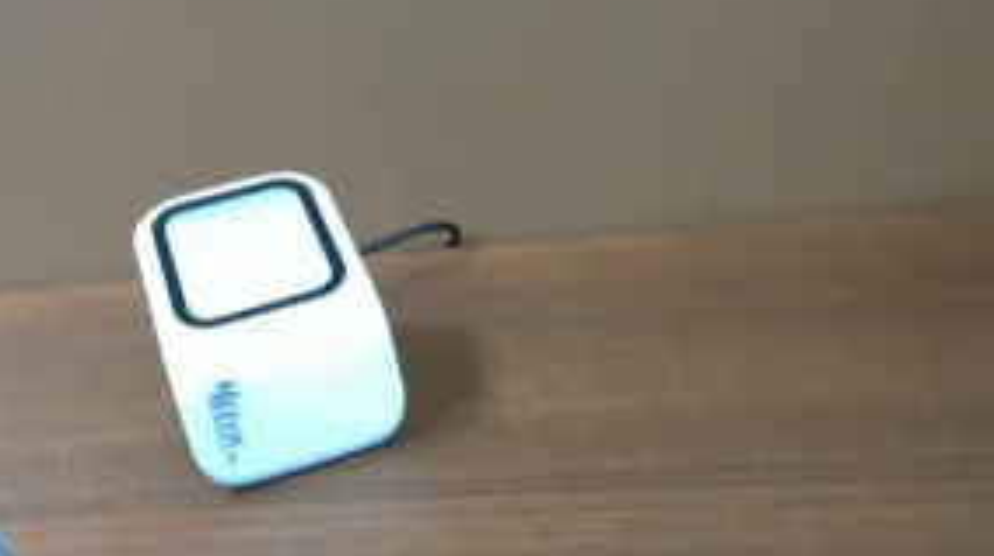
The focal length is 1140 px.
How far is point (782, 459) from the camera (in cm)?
42.0
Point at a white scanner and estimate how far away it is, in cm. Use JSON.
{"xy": [271, 326], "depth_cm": 45.2}
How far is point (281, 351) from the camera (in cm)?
44.7
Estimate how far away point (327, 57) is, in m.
0.597
